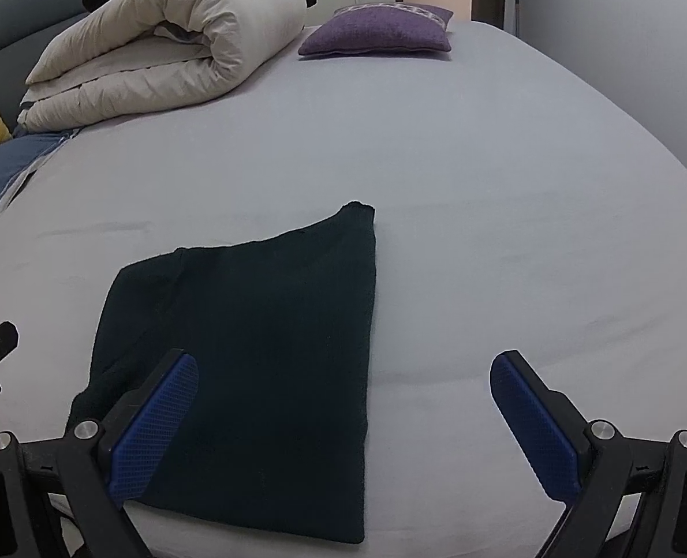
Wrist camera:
camera to point (426, 94) distance pls 64.0 centimetres
What's the depth of the purple cushion @ (383, 30) in this frame? 85.3 centimetres
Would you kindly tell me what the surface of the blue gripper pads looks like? The blue pads have a fine, textured grid-like pattern.
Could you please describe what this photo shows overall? The photo looks across a bed covered with a pale sheet, with a dark folded piece of fabric lying on it in the foreground. A rolled or folded cream quilt and a cushion rest toward the far end. Two black gripper fingers with blue pads reach in from the bottom of the view.
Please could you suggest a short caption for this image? Gripper above dark folded fabric on a bed
